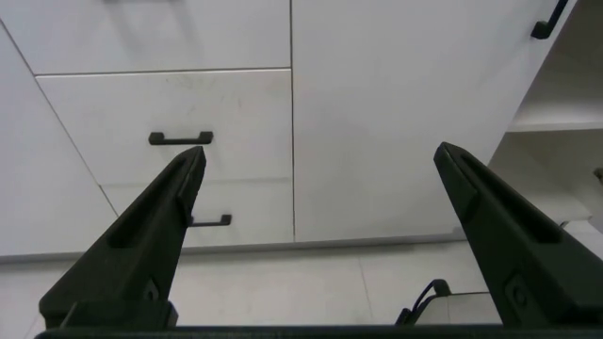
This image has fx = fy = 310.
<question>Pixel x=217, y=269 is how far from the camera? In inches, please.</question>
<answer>Close to 30.8 in.</answer>
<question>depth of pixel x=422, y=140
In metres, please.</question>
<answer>Close to 0.565 m.</answer>
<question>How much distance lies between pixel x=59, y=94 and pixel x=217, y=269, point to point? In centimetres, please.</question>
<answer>I get 50.5 cm.</answer>
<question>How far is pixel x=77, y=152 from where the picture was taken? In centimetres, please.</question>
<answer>Around 53.5 cm.</answer>
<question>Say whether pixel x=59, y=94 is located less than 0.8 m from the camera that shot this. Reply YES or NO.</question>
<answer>YES.</answer>
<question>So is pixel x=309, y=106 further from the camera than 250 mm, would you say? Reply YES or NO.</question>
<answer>YES.</answer>
